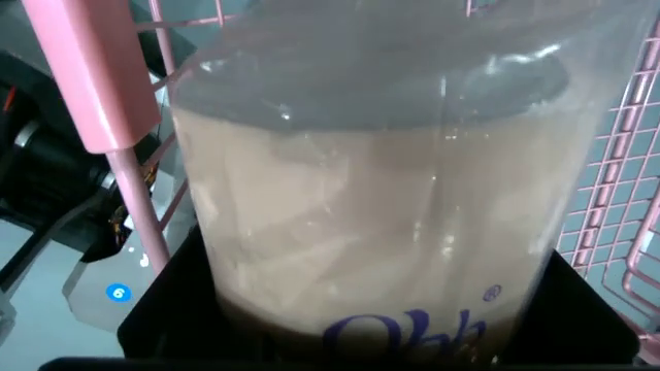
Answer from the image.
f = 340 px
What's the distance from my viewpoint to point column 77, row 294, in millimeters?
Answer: 673 mm
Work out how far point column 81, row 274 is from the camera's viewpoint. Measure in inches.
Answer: 26.2 in
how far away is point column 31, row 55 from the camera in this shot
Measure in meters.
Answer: 0.497 m
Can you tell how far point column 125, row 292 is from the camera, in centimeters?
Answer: 69.1 cm
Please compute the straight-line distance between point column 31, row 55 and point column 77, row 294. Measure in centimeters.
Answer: 45.2 cm
